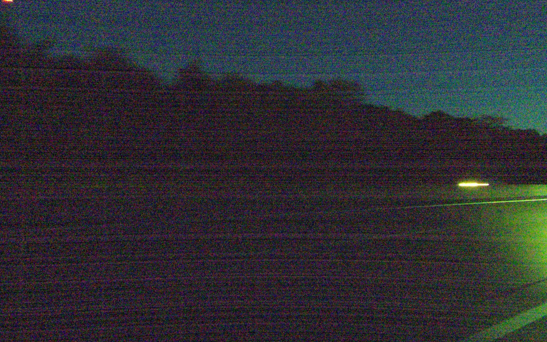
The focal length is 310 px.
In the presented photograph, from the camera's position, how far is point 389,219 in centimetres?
962

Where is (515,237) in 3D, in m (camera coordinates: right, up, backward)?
(5.88, -1.54, -7.41)

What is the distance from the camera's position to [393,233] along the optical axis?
7.55 meters

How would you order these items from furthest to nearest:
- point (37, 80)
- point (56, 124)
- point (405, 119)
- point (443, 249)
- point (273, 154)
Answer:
point (405, 119), point (273, 154), point (56, 124), point (37, 80), point (443, 249)

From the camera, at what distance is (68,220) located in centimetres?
860

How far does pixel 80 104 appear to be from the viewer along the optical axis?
27.0m

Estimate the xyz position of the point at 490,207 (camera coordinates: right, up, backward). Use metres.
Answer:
(9.89, -1.59, -13.91)

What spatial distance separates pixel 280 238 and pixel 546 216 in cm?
1117

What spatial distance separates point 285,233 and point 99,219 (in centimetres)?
521

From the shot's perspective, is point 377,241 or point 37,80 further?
point 37,80

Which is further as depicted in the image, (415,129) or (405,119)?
(415,129)

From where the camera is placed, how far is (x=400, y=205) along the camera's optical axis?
13841mm

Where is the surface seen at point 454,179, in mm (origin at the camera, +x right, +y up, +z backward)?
(36444, -1577, -61849)

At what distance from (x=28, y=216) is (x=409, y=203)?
14.5 meters

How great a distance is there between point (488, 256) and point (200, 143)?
116ft

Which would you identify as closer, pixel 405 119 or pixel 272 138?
pixel 272 138

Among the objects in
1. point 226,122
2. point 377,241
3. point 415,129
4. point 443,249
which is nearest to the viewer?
point 443,249

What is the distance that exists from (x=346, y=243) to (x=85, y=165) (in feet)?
96.3

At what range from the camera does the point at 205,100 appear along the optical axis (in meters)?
34.3

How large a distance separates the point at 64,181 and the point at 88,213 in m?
22.1

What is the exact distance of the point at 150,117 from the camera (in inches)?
1334

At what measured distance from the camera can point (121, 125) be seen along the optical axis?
122ft

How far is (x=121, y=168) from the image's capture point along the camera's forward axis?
29.4 m
